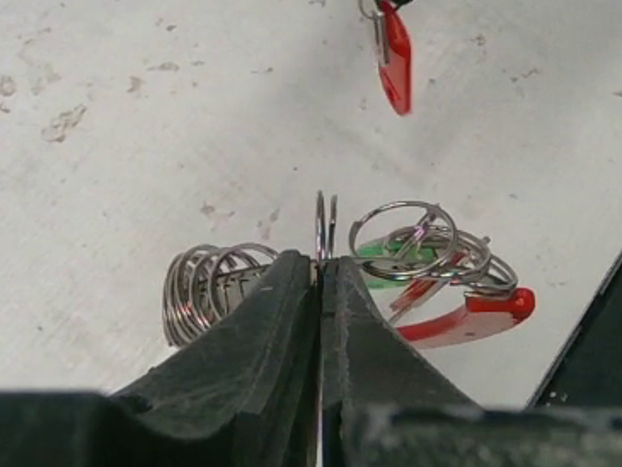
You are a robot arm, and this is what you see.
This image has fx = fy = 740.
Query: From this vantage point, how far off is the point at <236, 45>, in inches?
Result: 13.3 in
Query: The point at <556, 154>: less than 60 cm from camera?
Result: Yes
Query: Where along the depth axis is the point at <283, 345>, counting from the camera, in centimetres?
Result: 9.7 cm
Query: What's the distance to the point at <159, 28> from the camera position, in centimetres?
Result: 33.8 cm
